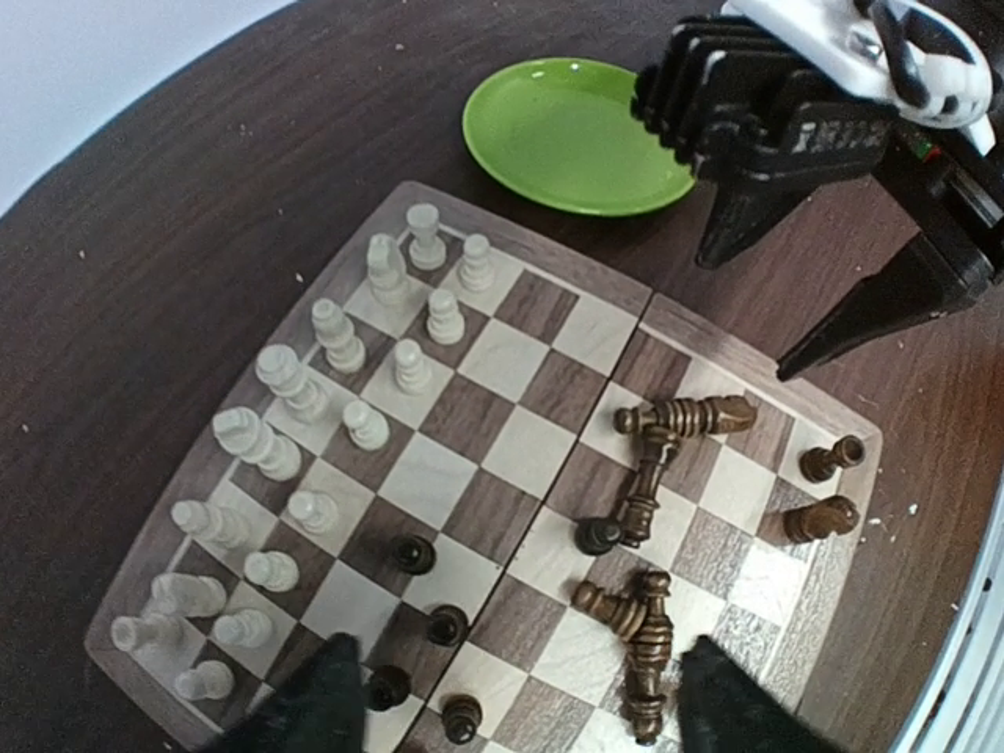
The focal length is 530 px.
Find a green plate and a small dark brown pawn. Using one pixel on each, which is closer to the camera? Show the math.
Green plate: pixel (552, 132), depth ≈ 30.7 cm
Small dark brown pawn: pixel (413, 552), depth ≈ 18.6 cm
Comparison: 18.6 < 30.7
Closer to the camera: small dark brown pawn
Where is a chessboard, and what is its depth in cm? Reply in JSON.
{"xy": [507, 454], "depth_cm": 21.2}
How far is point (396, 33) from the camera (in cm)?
35.6
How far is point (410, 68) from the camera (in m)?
0.34
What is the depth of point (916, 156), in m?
0.10
